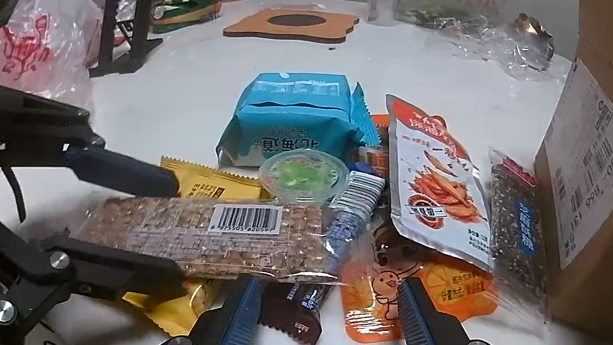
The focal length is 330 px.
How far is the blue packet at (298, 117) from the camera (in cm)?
20.2
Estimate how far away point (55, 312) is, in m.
0.119
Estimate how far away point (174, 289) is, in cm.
12.3
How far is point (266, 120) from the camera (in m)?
0.183
